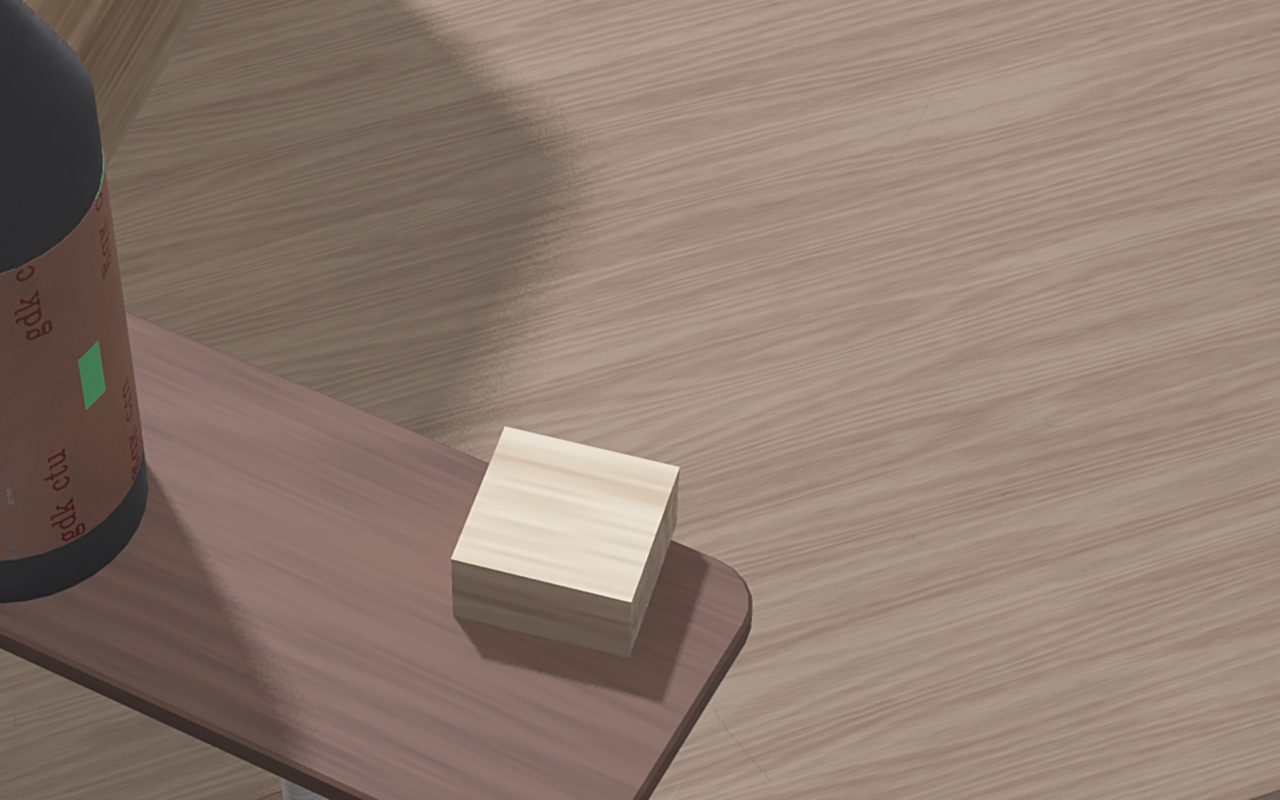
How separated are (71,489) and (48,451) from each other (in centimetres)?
1.6

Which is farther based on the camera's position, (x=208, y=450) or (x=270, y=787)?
(x=270, y=787)

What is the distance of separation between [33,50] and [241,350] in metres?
0.328

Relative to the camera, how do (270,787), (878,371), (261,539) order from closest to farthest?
(261,539) < (270,787) < (878,371)

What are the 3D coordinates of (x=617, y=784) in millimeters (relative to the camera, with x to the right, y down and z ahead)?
(-5, 80, 694)

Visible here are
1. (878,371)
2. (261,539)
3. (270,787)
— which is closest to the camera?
(261,539)

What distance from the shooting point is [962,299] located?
97.9 cm

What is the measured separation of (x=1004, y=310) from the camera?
0.976m

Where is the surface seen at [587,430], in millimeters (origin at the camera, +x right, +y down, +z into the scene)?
(-15, 9, 943)

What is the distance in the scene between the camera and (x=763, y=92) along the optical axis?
3.391 feet

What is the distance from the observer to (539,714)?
70.5 cm

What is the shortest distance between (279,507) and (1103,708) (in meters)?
0.256

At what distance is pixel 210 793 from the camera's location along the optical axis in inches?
33.86

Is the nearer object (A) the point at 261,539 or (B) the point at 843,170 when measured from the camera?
(A) the point at 261,539

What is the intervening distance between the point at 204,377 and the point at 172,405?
0.035 feet

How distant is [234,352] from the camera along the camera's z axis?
0.959 meters

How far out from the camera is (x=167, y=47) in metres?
1.032

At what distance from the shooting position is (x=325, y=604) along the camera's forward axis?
723mm

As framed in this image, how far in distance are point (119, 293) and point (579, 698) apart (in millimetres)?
129

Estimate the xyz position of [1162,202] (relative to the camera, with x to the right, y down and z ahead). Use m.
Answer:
(0.158, -0.060, 1.007)

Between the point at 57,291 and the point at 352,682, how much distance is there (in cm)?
11.0

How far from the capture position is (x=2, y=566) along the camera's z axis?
711 mm
